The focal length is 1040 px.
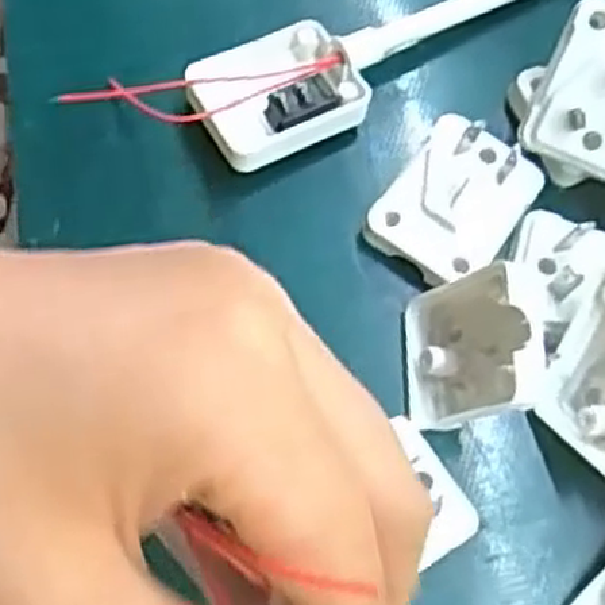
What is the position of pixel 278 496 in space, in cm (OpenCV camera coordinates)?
(-0.4, 2.8, 15.3)

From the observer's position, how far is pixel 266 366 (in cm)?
15.3

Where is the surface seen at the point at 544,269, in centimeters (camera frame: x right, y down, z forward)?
(7.0, -1.0, 30.5)

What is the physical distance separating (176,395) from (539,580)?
18.1 centimetres

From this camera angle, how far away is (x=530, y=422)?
301 mm

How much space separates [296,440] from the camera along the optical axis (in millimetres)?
155

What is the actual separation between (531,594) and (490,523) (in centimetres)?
2.1

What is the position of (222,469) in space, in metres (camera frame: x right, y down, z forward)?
(-0.012, 0.024, 0.149)

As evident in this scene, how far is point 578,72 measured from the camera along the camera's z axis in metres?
0.304

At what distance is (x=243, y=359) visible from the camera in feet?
0.496

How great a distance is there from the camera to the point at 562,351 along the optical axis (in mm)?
301

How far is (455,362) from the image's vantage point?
0.301 metres

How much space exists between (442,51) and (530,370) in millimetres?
133

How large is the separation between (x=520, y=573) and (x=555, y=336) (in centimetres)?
6.6

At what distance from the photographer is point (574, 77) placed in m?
0.303

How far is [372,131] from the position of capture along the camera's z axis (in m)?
0.334
